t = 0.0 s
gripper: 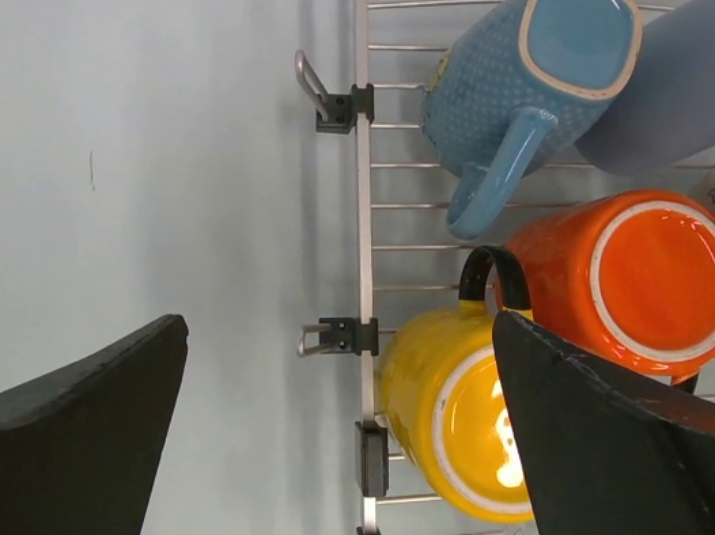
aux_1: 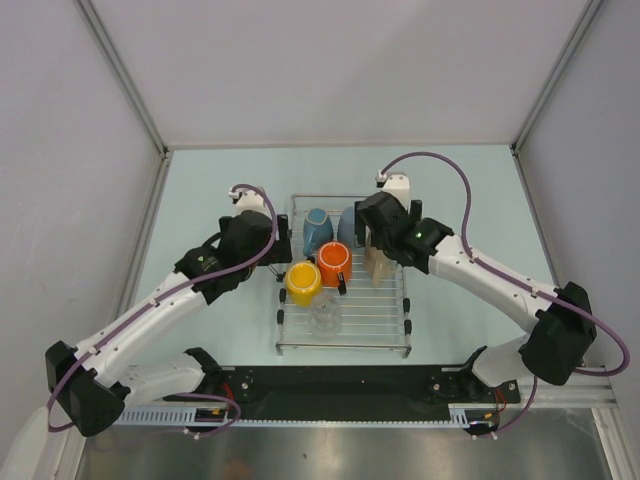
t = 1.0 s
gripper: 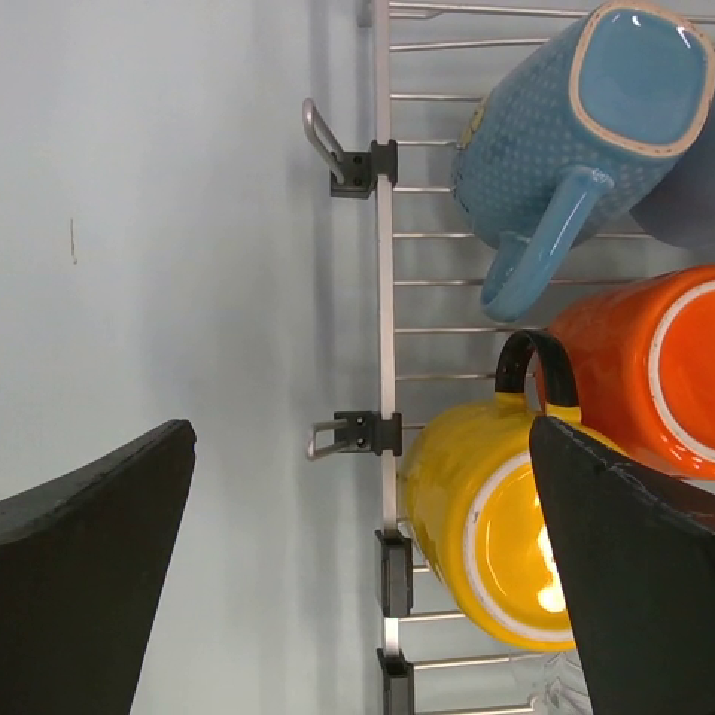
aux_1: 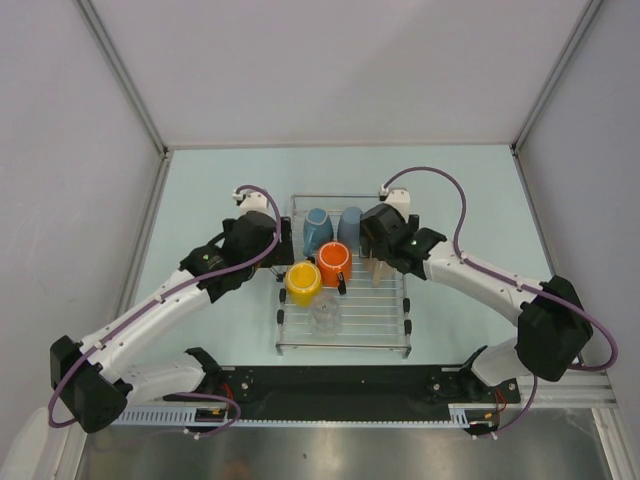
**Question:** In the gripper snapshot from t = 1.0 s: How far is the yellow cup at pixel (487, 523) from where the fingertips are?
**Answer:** Approx. 7.4 centimeters

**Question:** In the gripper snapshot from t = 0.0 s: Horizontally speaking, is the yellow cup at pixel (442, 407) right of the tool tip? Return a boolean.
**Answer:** True

